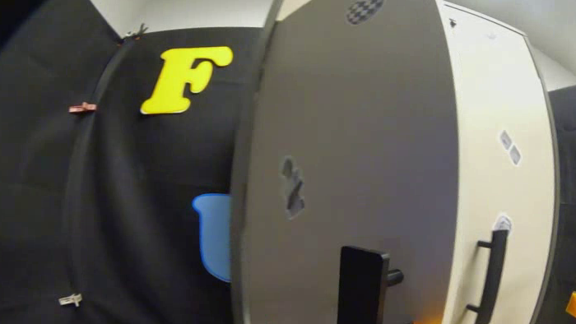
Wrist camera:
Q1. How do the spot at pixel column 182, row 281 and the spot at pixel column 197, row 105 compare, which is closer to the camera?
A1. the spot at pixel column 182, row 281

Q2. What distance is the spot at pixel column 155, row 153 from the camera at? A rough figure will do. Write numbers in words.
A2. eight hundred three millimetres

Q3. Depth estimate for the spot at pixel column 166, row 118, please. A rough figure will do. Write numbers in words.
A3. eight hundred thirty-three millimetres

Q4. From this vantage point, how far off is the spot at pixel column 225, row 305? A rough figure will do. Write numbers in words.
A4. seven hundred twenty-eight millimetres

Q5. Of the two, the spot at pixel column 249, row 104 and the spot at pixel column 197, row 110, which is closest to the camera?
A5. the spot at pixel column 249, row 104

